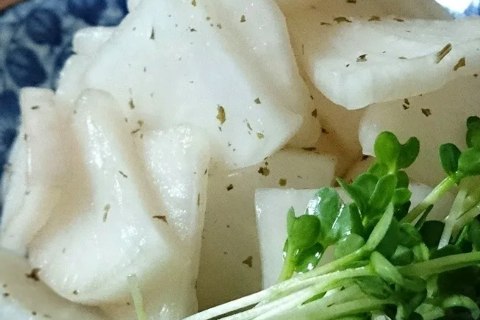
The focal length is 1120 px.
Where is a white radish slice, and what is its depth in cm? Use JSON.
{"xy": [192, 73], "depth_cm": 25.6}
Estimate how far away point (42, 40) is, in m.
0.323
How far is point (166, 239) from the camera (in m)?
0.236
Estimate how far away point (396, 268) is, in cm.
21.5
